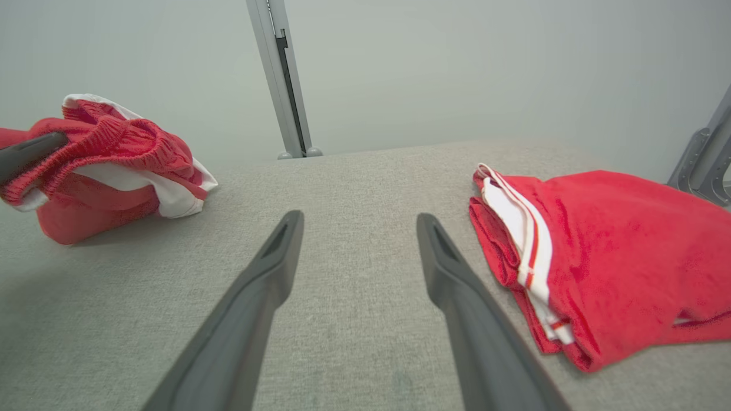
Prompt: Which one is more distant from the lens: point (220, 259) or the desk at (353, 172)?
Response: the desk at (353, 172)

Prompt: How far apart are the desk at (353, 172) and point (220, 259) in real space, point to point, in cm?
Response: approx. 17.5 cm

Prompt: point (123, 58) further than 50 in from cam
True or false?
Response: false

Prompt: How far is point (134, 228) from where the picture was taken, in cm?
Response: approx. 27.7 cm

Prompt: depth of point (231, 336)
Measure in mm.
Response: approx. 61 mm

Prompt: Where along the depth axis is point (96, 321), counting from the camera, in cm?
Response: approx. 19.3 cm

